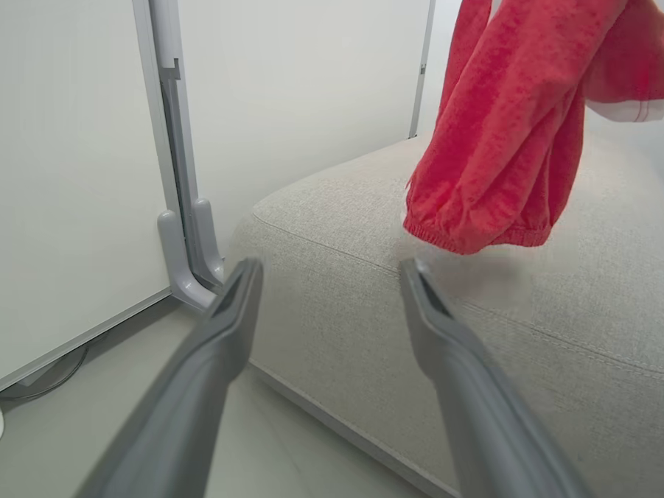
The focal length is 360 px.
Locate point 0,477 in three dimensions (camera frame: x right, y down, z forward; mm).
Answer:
(-461, 318, 485)

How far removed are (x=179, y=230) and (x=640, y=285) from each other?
0.72m

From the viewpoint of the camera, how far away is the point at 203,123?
69.2cm

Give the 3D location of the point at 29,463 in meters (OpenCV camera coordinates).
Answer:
(-0.434, 0.307, 0.506)

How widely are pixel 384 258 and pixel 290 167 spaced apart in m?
0.64

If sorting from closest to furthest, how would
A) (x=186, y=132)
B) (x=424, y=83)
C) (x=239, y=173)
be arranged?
(x=186, y=132) < (x=239, y=173) < (x=424, y=83)

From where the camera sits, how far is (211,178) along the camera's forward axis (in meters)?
0.75

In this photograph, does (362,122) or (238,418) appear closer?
(238,418)

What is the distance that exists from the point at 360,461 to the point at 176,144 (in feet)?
2.03

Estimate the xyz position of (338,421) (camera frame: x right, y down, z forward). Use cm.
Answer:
(0.9, 23.0, 48.0)

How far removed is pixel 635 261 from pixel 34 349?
0.82 metres

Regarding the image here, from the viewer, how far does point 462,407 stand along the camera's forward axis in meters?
0.07

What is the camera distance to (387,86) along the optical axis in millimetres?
1225

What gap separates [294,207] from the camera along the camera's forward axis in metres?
0.47

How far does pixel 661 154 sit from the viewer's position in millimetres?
1077

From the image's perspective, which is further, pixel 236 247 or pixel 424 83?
pixel 424 83

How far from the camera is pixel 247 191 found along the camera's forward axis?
33.54 inches

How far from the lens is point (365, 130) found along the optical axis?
3.962 ft

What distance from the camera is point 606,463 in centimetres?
27.0

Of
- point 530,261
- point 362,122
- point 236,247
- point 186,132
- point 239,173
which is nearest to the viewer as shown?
point 530,261

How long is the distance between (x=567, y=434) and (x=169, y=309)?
762 mm

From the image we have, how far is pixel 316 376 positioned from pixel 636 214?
45.9 centimetres

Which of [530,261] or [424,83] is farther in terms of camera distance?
[424,83]
